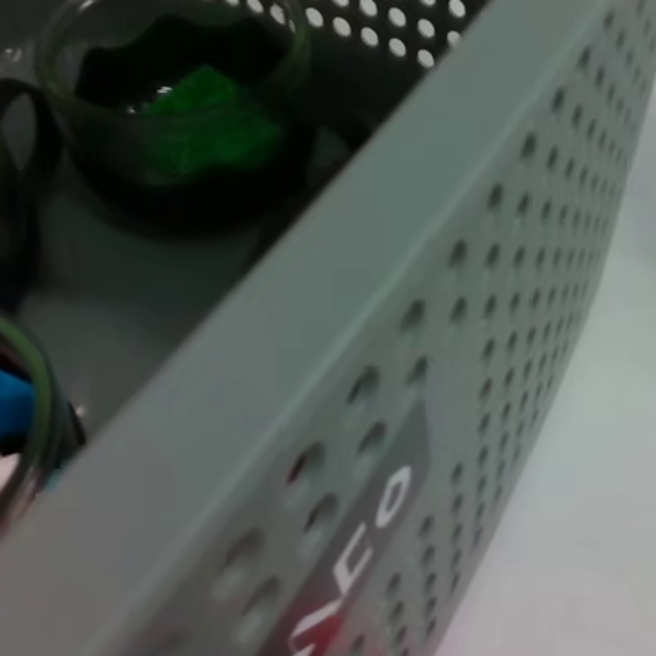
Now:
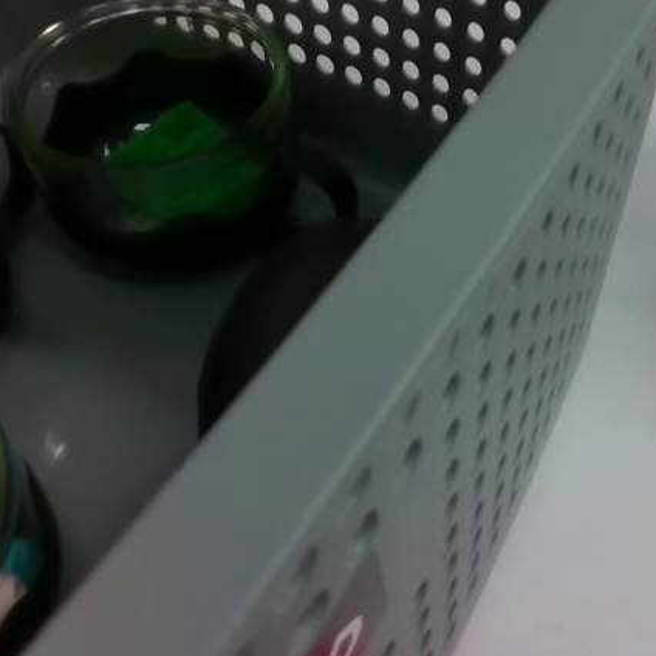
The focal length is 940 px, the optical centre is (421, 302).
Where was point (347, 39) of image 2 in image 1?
[363, 0]
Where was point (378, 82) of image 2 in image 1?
[393, 43]
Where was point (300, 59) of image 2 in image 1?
[317, 23]
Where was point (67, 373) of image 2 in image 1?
[95, 324]
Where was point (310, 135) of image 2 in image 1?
[326, 100]
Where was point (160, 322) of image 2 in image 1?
[184, 276]
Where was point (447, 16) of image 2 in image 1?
out of view
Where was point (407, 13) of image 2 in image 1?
out of view
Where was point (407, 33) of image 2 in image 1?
out of view
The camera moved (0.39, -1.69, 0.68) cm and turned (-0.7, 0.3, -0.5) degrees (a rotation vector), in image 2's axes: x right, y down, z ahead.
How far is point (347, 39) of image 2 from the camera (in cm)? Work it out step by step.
In image 1: (363, 0)
Lens distortion: small
Corrected for the turn = (363, 0) rotated by (0.7, -0.3, 0.5) degrees = (361, -13)
Parallax in y = -13 - 39 = -52 px
Pixels from centre = -13 - 302 = -315 px
Depth = (focal length * move down - pixels from centre * move ahead) / parallax = (940 * (-1.69) - (-315) * 0.68) / (-52) = (-1588.6 - (-214.2)) / (-52) = -1374.4 / (-52) = 26.4 cm
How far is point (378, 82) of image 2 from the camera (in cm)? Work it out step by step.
In image 1: (393, 43)
Lens distortion: small
Corrected for the turn = (393, 43) rotated by (0.7, -0.3, 0.5) degrees = (390, 30)
Parallax in y = 30 - 82 = -52 px
Pixels from centre = 30 - 302 = -272 px
Depth = (focal length * move down - pixels from centre * move ahead) / parallax = (940 * (-1.69) - (-272) * 0.68) / (-52) = (-1588.6 - (-184.96)) / (-52) = -1403.64 / (-52) = 27.0 cm
